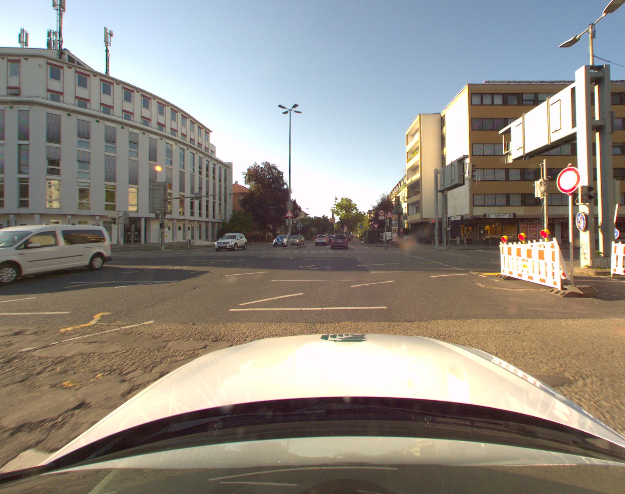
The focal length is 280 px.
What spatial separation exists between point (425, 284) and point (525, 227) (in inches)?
1207

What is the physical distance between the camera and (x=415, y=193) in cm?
3824

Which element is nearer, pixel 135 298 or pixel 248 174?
pixel 135 298

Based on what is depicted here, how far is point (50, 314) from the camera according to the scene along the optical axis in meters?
5.61

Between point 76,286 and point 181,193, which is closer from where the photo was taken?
point 76,286

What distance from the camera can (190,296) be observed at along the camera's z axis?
6729mm

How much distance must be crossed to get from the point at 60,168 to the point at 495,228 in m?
52.4

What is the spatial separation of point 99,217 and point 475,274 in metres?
42.9

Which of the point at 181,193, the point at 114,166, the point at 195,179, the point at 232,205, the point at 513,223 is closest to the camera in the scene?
the point at 513,223

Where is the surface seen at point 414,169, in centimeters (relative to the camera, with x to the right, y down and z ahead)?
(1671, -1241, 4290)

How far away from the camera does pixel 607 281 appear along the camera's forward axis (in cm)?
703

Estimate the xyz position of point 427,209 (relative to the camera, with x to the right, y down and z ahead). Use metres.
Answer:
(15.95, -5.06, 36.49)

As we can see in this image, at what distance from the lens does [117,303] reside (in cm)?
631

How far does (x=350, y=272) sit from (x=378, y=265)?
88.3 inches

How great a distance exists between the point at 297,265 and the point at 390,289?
248 inches

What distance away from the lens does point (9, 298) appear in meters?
7.08

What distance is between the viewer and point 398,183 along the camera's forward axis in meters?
57.7

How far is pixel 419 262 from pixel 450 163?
12.2 m

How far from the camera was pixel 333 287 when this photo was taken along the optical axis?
288 inches

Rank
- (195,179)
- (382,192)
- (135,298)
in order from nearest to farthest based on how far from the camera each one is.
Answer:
(135,298) < (195,179) < (382,192)

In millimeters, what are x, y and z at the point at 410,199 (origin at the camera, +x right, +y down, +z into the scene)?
(15488, -7303, 41620)

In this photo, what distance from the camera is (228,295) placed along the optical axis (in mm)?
6702

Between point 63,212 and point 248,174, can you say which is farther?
point 248,174
